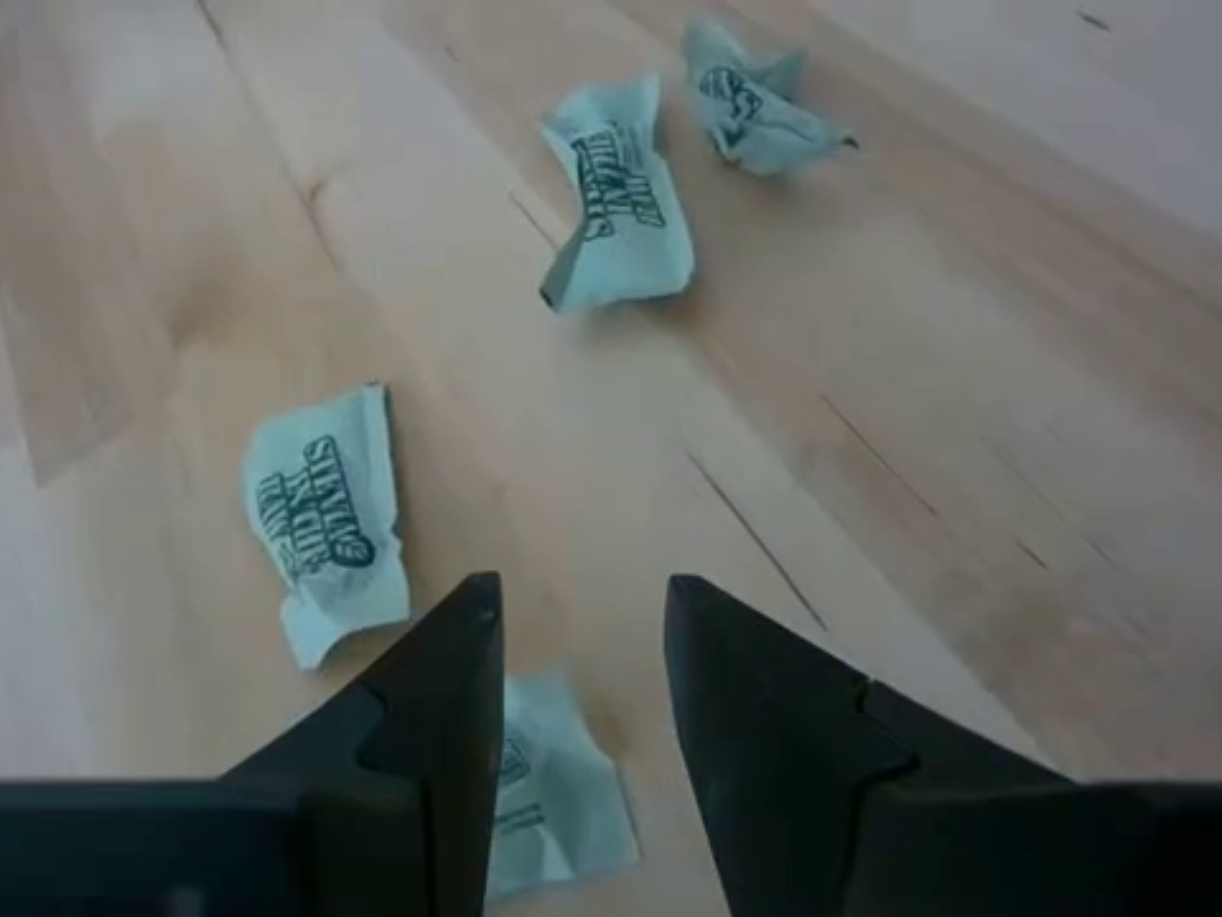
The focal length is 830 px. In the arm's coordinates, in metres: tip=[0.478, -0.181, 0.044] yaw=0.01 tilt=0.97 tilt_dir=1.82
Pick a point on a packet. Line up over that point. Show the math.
Packet: at (551, 796)
Spot straight below the gripper: (626, 666)
Offset right in the picture ≈ -0.012 m
Offset up in the picture ≈ -0.019 m
Picture right, in the arm's axes = (cos(yaw), sin(yaw)) = (cos(0.01), sin(0.01)) = (1.000, 0.010)
Picture up, in the arm's axes = (-sin(yaw), cos(yaw)) = (-0.010, 1.000)
Move = offset right · picture right + offset up · picture up = -0.012 · (1.000, 0.010) + (-0.019) · (-0.010, 1.000) = (-0.012, -0.019) m
New position = tip + move = (0.478, -0.181) + (-0.012, -0.019) = (0.466, -0.200) m
Length of the move = √((-0.012)² + (-0.019)²) = 0.022 m
Lined up to begin with (within 0.02 m)? 0.022 ≥ 0.02, so no
